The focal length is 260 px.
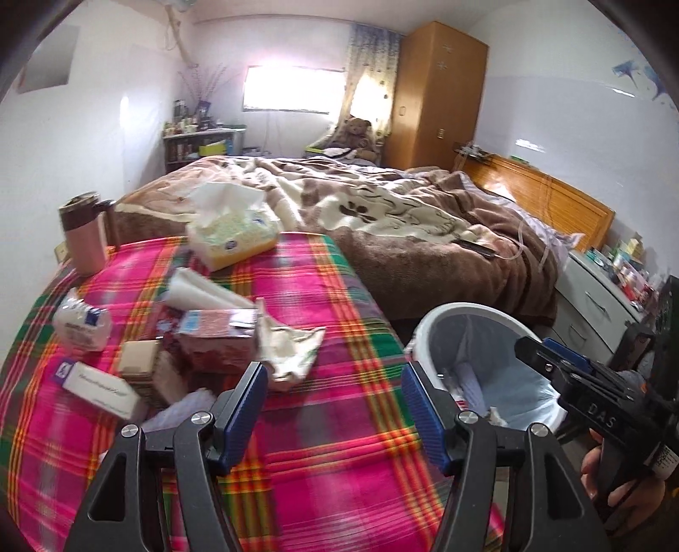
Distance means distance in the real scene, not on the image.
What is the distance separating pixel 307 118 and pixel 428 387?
2803 mm

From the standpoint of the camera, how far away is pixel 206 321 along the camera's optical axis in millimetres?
210

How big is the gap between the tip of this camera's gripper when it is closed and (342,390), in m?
0.12

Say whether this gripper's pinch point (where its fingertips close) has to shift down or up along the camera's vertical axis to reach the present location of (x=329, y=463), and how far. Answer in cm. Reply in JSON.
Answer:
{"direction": "down", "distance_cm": 9.3}

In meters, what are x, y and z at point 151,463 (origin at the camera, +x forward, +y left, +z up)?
(0.056, 0.060, -0.053)

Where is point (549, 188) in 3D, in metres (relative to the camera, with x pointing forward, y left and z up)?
(1.011, -1.197, 0.619)

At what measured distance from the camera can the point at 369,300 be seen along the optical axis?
1.170 ft

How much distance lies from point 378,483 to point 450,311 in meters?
0.27

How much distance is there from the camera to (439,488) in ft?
0.52

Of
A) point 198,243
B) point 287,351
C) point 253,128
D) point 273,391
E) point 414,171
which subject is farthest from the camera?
point 253,128

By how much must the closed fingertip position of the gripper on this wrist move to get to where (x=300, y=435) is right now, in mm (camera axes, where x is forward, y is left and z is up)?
(62, 30, -77)

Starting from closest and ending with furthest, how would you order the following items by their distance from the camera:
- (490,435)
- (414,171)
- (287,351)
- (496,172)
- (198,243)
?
(490,435), (287,351), (198,243), (496,172), (414,171)

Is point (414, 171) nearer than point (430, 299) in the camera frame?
No

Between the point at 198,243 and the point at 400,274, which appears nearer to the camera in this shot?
the point at 198,243

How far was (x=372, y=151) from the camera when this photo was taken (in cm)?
233.0

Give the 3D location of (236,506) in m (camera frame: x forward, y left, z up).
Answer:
(0.132, 0.072, -0.149)

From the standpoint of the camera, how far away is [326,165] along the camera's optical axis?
1.48 meters

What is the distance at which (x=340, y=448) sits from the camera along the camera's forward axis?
0.19 metres

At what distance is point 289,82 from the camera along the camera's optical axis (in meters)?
1.90

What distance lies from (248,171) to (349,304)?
1155mm

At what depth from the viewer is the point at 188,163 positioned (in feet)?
6.17

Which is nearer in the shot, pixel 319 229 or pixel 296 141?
pixel 319 229

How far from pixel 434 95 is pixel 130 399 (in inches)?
92.28

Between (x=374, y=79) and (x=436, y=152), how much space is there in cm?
106.7

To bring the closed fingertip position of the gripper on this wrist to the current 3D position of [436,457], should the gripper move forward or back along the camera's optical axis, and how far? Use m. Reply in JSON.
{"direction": "back", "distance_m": 0.063}

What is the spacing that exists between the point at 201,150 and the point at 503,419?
8.508 ft

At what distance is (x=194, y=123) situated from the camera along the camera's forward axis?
1.79m
